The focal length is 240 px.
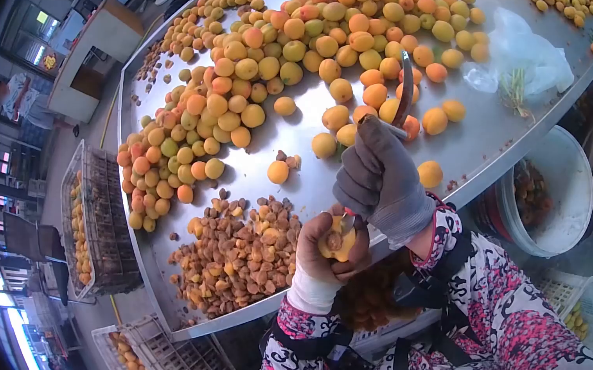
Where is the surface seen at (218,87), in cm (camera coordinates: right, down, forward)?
(-15.6, -18.7, 42.2)

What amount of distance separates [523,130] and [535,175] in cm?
33.6

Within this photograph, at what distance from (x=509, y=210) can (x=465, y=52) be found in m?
0.35

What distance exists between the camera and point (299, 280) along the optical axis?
0.28 m

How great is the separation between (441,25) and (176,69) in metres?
0.77

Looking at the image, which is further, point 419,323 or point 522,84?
point 419,323

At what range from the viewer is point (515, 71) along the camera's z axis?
0.29m

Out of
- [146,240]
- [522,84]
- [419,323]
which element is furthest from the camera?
[146,240]

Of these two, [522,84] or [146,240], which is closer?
[522,84]

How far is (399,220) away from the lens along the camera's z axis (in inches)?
8.52

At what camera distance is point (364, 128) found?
0.617 feet

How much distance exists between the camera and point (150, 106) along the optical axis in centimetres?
68.1

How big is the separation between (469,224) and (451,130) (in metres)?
0.45

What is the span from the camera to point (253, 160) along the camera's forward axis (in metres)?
0.48

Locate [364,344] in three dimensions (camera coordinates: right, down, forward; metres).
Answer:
(0.148, 0.387, 0.468)

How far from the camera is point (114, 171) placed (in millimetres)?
735

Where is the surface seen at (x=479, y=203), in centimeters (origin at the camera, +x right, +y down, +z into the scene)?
(50.1, 5.6, 52.2)

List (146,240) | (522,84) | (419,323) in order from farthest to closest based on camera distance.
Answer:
(146,240) > (419,323) > (522,84)

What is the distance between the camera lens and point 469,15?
323 millimetres

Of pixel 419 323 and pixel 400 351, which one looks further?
pixel 419 323

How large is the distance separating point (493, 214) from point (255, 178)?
0.57 meters

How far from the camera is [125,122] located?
2.269 feet

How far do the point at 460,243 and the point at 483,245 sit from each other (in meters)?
0.04
